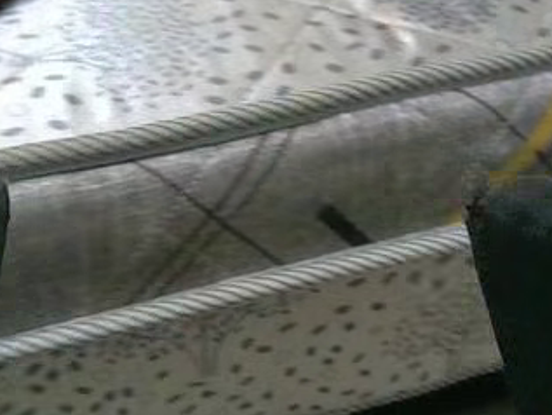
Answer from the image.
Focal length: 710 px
How far do you reckon the point at (39, 199) is from the point at (366, 13), in centimetres?
About 19.0 cm apart.
Guess how far the point at (383, 44) is from the lens. (in centimetres)
Around 33.5 cm.
At what distance from the camera does the point at (47, 260) appear, in centimetres?
Close to 26.4 cm.
How far does the point at (366, 13) lie from the point of view of this shot, in centimetres?
35.6 cm.
Measure the point at (155, 37) to the point at (383, 44), straight line. (in centimetres)
I get 10.6 cm.
